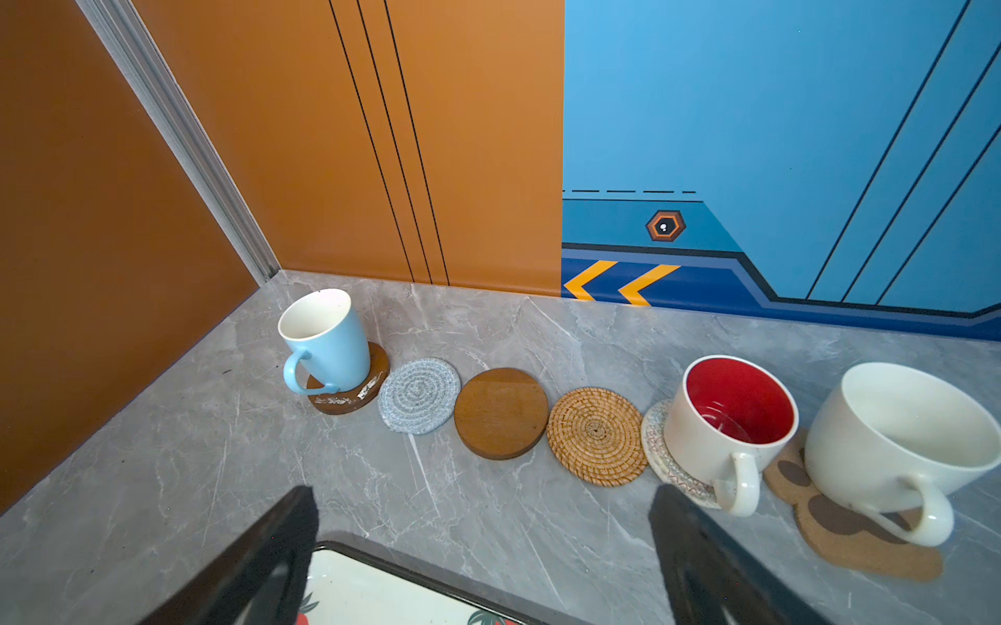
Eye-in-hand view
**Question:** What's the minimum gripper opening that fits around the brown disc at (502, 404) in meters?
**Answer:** approximately 0.106 m

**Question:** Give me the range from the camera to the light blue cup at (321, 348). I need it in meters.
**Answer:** approximately 0.386 m

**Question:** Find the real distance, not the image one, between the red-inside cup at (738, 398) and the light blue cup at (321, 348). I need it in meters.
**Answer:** approximately 0.431 m

